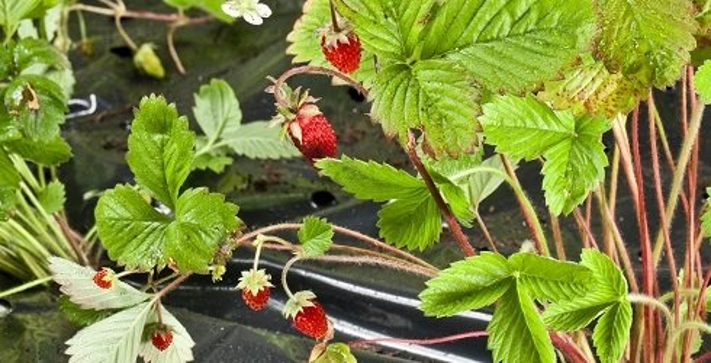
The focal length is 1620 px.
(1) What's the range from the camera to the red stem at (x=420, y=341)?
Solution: 24.7 inches
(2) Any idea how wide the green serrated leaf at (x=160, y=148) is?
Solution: 0.9 inches
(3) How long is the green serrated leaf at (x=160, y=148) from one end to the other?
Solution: 1.6 inches
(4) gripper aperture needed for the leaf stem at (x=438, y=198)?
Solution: 0.1 inches
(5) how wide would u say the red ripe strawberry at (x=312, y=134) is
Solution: 0.5 inches
